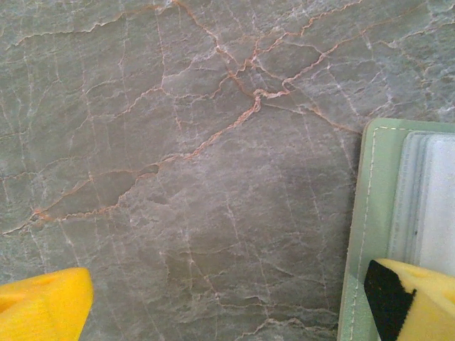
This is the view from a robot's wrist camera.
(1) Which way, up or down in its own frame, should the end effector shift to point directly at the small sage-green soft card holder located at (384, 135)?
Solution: up
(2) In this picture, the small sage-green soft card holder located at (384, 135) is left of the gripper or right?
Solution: right
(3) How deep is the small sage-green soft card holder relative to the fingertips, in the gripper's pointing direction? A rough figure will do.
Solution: 3 cm
